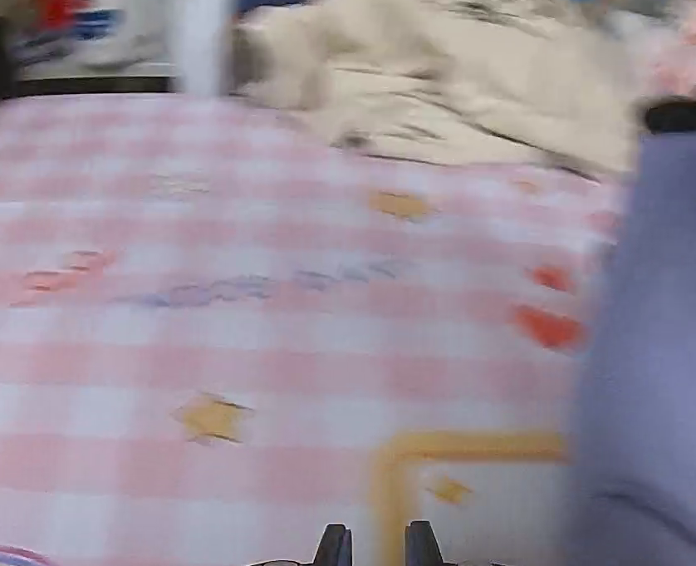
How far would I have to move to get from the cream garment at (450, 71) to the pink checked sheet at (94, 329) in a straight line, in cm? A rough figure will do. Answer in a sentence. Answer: distance from the cream garment at (450, 71) to the pink checked sheet at (94, 329) is roughly 32 centimeters
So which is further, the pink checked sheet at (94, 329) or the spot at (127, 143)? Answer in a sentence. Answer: Of the pair the pink checked sheet at (94, 329) and the spot at (127, 143), the one farther out is the spot at (127, 143).
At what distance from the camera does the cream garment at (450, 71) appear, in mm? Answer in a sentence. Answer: The range from the camera to the cream garment at (450, 71) is 448 millimeters.
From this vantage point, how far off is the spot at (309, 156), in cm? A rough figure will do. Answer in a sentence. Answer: From the viewpoint of this photo, the spot at (309, 156) is 43 centimeters away.
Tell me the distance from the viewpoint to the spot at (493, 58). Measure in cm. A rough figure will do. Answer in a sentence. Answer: In this image, the depth of the spot at (493, 58) is roughly 46 centimeters.
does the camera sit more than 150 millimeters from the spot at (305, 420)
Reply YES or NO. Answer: YES
